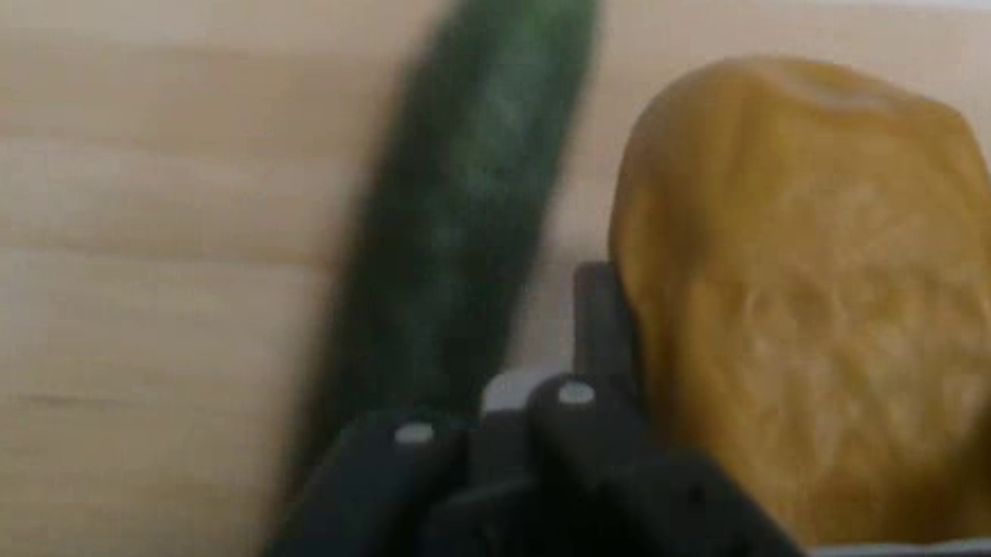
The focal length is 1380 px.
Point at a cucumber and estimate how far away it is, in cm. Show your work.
Location: (471, 172)
Opposite edges: (361, 199), (538, 254)
Span in the image = √((538 - 361)² + (254 - 199)²) = 185 px
Real span ≈ 3.9 cm
Depth = focal length × real span / span in the image = 1380 × 3.9 / 185 = 29.1 cm
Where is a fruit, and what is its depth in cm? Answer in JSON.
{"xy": [818, 284], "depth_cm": 15.9}
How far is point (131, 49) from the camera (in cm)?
33.5
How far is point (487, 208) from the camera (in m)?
0.282
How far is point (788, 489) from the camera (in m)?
0.149
